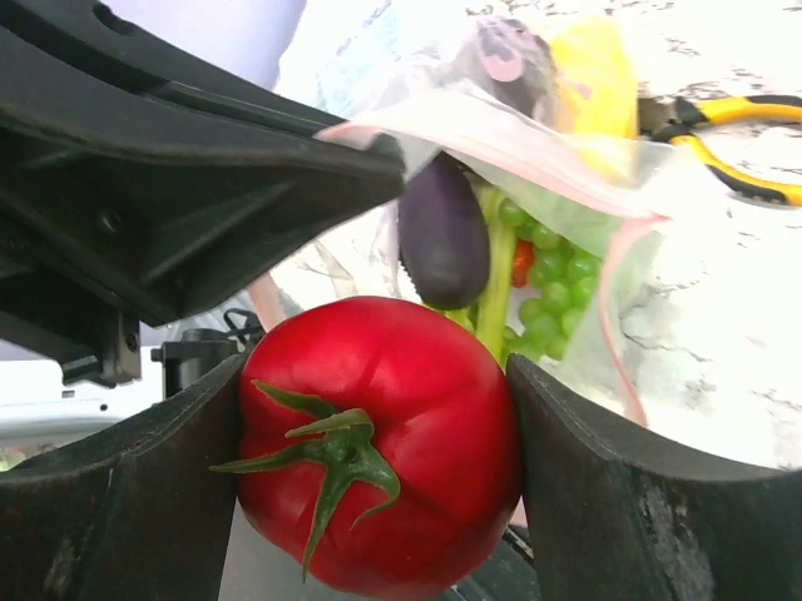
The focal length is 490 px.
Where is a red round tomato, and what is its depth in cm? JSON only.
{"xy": [377, 427], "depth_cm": 11.1}
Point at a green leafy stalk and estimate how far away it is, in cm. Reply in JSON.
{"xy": [498, 278], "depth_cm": 26.9}
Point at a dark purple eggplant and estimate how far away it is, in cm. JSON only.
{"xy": [441, 231], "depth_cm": 25.5}
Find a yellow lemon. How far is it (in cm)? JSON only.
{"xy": [589, 75], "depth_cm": 27.5}
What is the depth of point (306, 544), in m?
0.109
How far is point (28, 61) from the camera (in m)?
0.085
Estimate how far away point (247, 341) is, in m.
0.556
